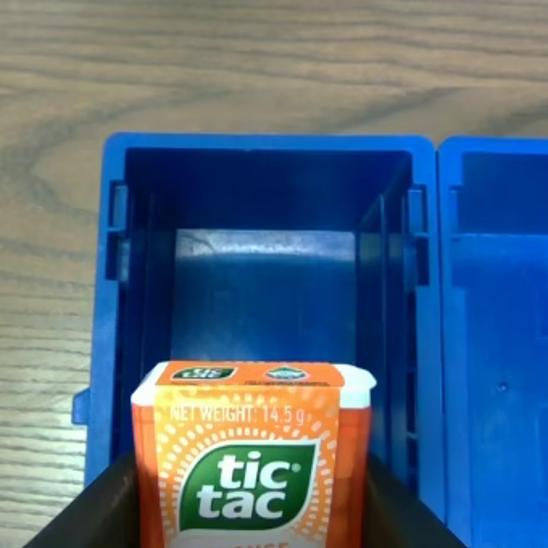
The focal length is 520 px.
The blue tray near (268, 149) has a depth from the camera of 0.154 metres.
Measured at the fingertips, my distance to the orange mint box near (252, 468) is 0.025 metres.
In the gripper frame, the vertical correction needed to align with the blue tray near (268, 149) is 0.043 metres up.
